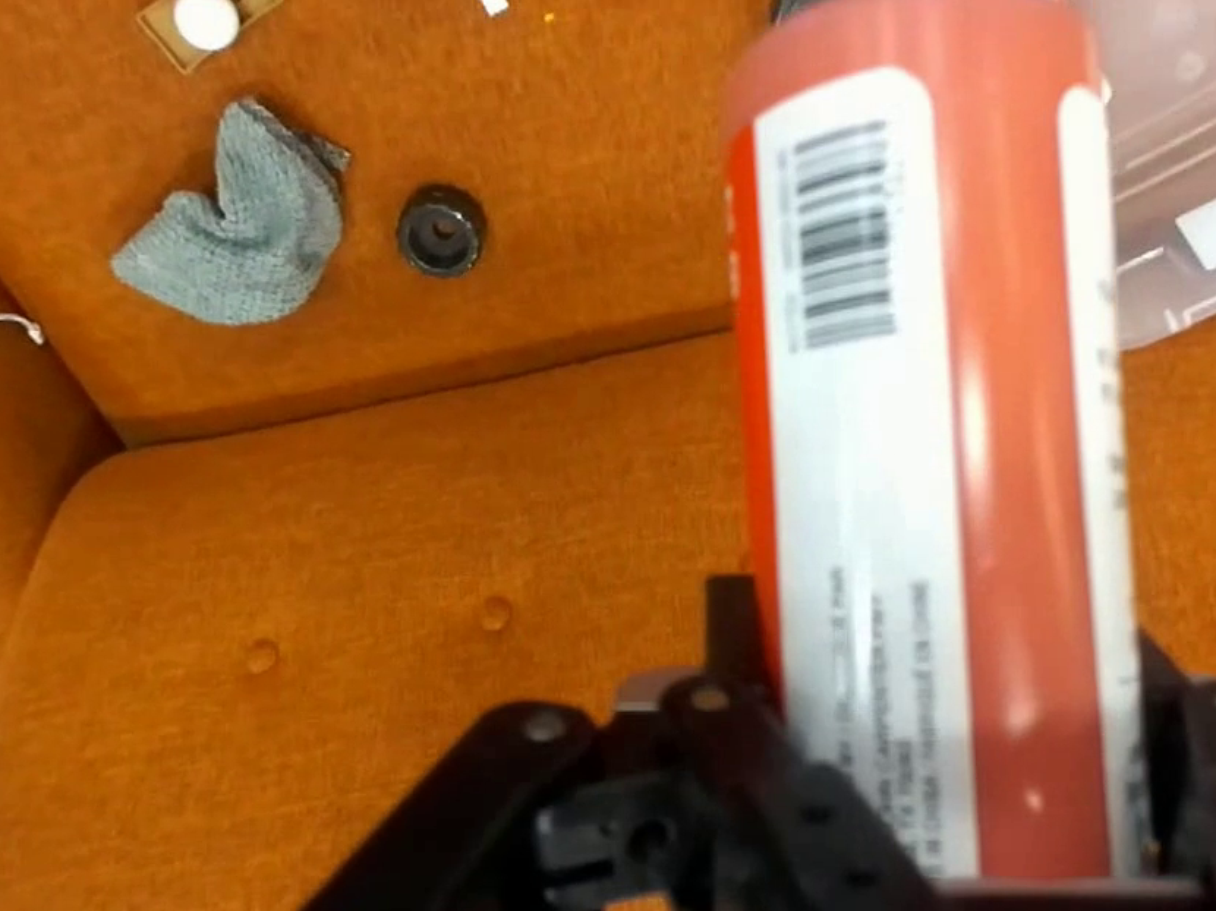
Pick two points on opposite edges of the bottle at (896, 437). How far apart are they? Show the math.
Actual size ≈ 4.5 cm
Edge pixels: (747, 445), (1122, 425)
Size in the image = √((1122 - 747)² + (445 - 425)²) = 376 px
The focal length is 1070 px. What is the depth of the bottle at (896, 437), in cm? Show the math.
Distance = focal length · actual size / size in the image = 1070 · 4.5 / 376 = 12.8 cm
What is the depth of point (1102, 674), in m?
0.127
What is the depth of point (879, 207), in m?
0.124
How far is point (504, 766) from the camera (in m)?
0.110
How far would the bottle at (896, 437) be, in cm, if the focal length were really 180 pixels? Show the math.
Distance = focal length · actual size / size in the image = 180 · 4.5 / 376 = 2.2 cm
